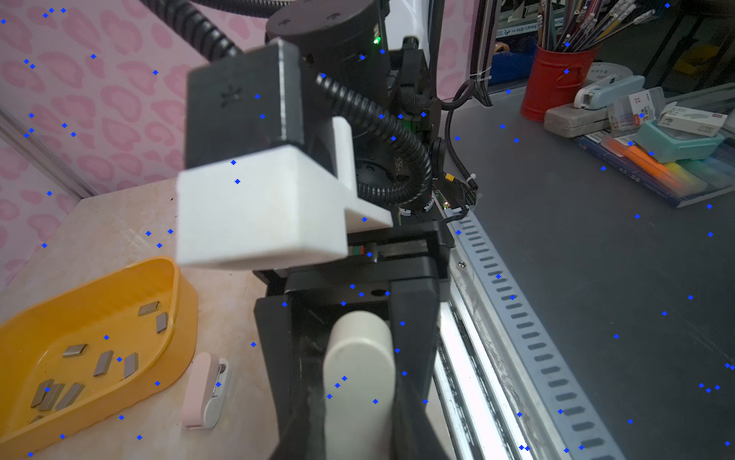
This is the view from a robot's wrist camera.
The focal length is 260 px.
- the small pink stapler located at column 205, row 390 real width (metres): 0.041
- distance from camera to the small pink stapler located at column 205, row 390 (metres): 0.268
